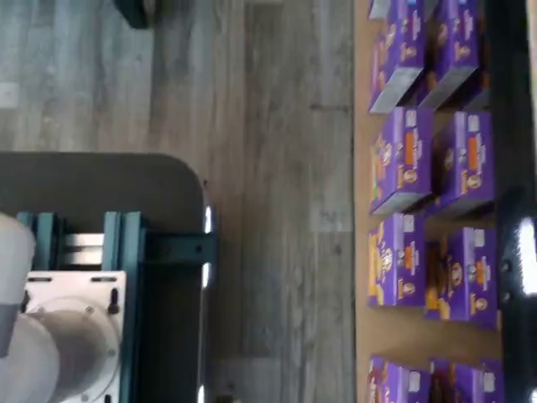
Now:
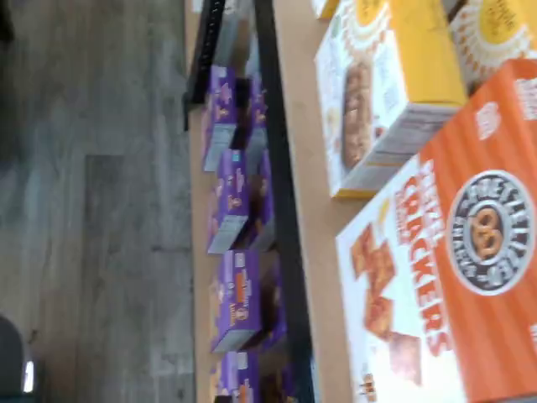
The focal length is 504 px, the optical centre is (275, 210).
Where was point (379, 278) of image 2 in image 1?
out of view
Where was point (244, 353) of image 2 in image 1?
[411, 216]
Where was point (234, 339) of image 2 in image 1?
[399, 202]
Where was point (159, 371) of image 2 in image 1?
[318, 227]
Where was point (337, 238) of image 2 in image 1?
out of view
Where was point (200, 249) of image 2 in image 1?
[361, 108]
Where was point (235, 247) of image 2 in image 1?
[404, 104]
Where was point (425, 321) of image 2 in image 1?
out of view
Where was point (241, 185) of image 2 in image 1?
[416, 31]
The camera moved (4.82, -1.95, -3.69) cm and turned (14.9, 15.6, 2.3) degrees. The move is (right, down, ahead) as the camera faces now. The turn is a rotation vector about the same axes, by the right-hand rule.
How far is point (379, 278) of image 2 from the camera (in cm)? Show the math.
Match in image 1: out of view, so can't triangulate
Depth ≈ 32.6 cm
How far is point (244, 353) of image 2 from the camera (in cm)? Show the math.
Match in image 1: (411, 216)
Lens distortion: small
Without the rotation = (411, 216) rotated by (-14.9, -15.6, -2.3) degrees = (275, 346)
Parallax in x = 275 − 244 = 31 px
Pixels from centre = 275 − 275 = 0 px
Depth = (focal length × move right − pixels from centre × move ahead) / parallax = (504 × 4.82 − 0 × (-3.69)) / 31 = (2429.28 − 0) / 31 = 2429.28 / 31 = 78.4 cm
